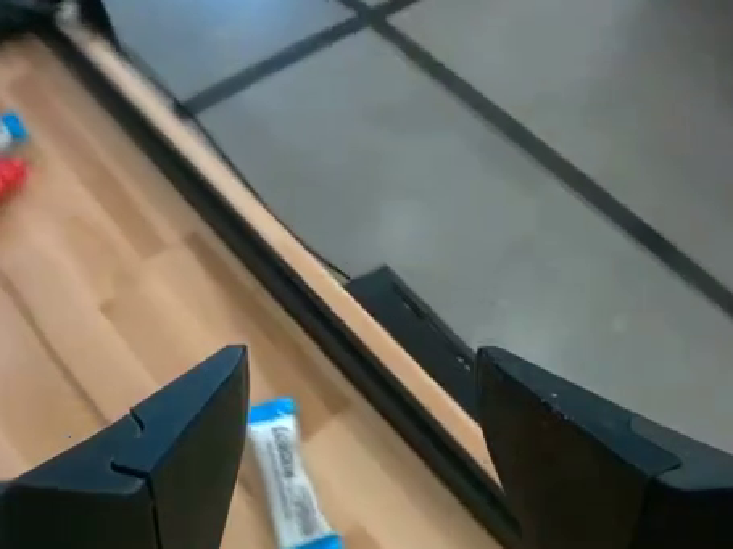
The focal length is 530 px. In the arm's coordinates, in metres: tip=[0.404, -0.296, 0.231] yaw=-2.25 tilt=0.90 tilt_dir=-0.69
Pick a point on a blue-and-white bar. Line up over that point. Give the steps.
Blue-and-white bar: pixel (294, 506)
Spot straight below the gripper: (338, 520)
Offset right in the image ~ -0.026 m
Offset up in the image ~ 0.005 m
Image right, in the arm's axes = (cos(yaw), sin(yaw)) = (cos(-2.25), sin(-2.25)) = (-0.628, -0.778)
Image up, in the arm's axes = (-sin(yaw), cos(yaw)) = (0.778, -0.628)
Move = offset right * image right + offset up * image up = -0.026 * (-0.628, -0.778) + 0.005 * (0.778, -0.628) = (0.020, 0.017) m
New position = tip + move = (0.404, -0.296) + (0.020, 0.017) = (0.424, -0.279) m
Distance to move = sqrt(0.020**2 + 0.017**2) = 0.026 m
Lined up before the move (within 0.02 m)? 0.026 >= 0.02, so no
